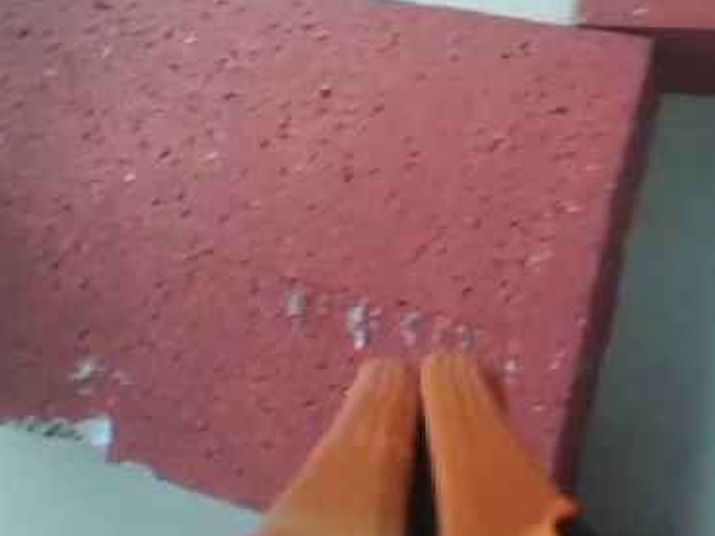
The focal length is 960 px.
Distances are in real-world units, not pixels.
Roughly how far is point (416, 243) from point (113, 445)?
0.260 feet

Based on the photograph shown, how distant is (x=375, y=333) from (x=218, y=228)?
4.4cm

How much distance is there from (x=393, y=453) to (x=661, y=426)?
0.523 ft

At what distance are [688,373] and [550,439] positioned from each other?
0.194 feet

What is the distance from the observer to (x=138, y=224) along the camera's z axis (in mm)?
226

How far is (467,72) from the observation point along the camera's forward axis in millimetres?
207

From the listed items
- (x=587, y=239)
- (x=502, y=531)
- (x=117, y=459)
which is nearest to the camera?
(x=502, y=531)

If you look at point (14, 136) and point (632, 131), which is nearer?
point (632, 131)

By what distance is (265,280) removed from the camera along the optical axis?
214 millimetres

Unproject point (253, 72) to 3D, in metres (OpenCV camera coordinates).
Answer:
(-0.024, -0.046, 0.223)

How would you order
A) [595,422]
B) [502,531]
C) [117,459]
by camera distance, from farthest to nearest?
[595,422] → [117,459] → [502,531]

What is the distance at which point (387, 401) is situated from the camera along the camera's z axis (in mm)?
102

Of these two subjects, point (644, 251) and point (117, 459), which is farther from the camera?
point (644, 251)

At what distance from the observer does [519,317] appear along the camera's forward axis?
19.7 centimetres

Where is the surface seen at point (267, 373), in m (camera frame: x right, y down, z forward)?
(-0.019, 0.022, 0.211)

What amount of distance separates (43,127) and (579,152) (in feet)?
0.42

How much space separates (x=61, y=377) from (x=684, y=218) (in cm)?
15.4

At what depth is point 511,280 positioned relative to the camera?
0.651ft

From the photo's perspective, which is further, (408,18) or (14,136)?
(14,136)

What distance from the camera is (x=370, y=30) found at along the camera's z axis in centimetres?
21.5

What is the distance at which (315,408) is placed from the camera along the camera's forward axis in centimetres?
20.7

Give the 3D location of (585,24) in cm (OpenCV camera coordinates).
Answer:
(5.0, -5.3, 20.2)

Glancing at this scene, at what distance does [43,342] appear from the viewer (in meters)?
0.23
